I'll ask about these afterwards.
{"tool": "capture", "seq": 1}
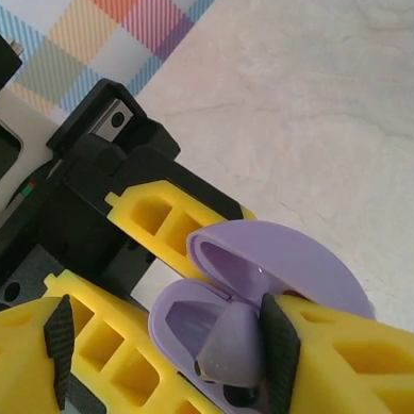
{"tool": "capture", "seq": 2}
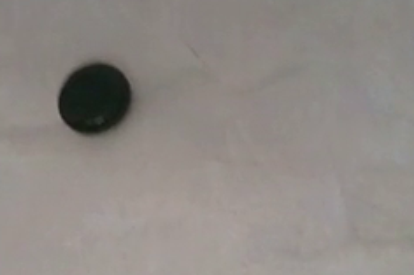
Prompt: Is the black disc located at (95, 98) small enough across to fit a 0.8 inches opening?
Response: no

